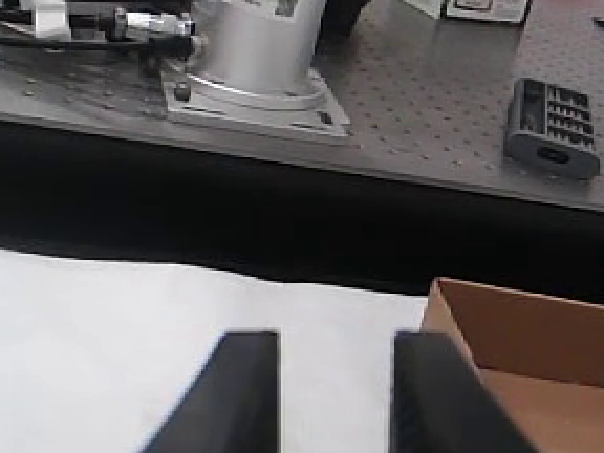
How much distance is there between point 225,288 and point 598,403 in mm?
219

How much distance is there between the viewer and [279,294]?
2.008ft

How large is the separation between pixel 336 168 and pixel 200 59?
132 millimetres

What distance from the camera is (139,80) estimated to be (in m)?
0.74

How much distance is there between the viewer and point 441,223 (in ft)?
2.36

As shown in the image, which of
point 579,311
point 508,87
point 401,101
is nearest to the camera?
point 579,311

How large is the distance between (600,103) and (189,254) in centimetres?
52.4

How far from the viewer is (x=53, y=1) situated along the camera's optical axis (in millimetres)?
719

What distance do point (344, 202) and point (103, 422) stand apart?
27.5cm

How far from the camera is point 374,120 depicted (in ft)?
2.62

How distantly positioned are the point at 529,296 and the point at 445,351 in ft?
1.56

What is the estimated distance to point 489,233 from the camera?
2.394 feet

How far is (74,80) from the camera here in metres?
0.71

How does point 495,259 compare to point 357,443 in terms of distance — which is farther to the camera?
point 495,259

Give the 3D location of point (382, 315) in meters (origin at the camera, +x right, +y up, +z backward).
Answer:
(0.048, -0.052, -0.617)

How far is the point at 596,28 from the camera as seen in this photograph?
56.63 inches

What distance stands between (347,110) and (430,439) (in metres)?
0.72

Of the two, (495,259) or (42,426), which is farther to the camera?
(495,259)

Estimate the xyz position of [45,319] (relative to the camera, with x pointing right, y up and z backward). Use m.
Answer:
(-0.129, -0.046, -0.533)

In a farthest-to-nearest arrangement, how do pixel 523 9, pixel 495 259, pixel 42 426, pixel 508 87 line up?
1. pixel 523 9
2. pixel 508 87
3. pixel 495 259
4. pixel 42 426

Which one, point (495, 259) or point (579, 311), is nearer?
point (579, 311)

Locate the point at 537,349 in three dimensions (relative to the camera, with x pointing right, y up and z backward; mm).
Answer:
(132, -68, -587)

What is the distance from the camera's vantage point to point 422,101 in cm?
88.1
